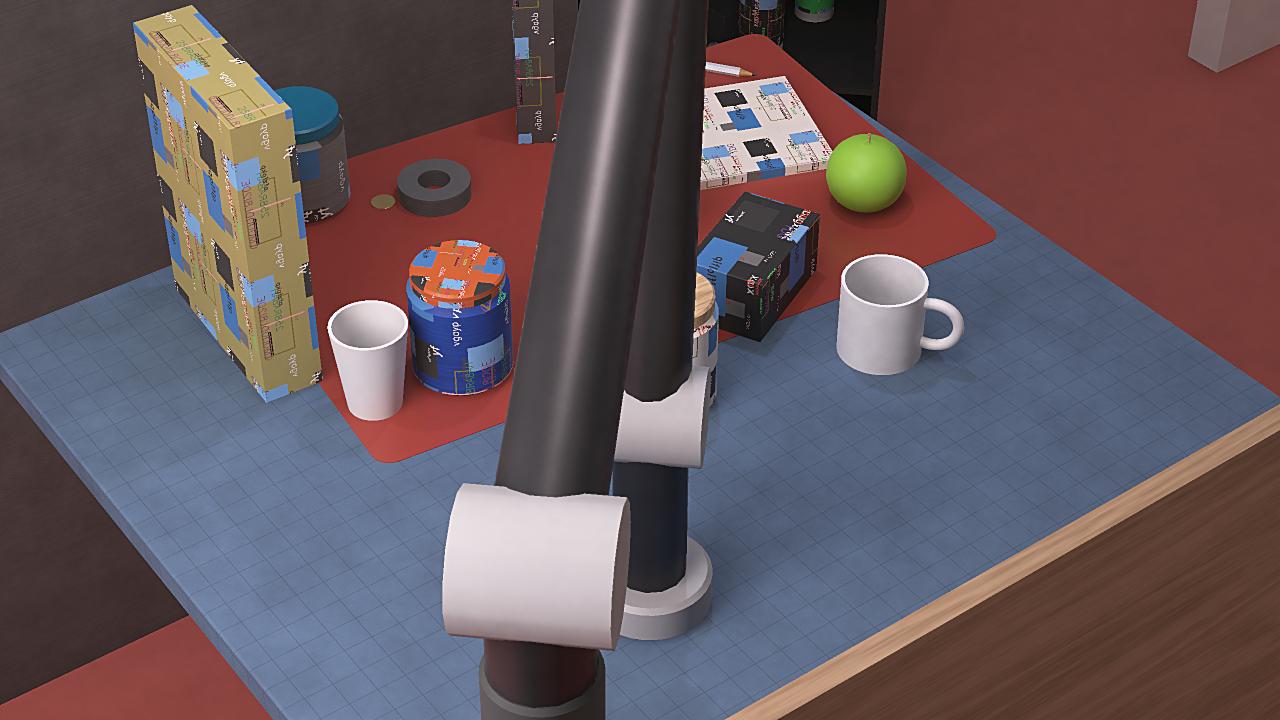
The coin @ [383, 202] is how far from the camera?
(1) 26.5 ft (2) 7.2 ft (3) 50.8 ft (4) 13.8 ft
(2)
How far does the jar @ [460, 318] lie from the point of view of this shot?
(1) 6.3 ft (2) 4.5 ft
(1)
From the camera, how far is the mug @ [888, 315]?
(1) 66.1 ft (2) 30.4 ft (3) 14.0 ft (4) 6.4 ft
(4)
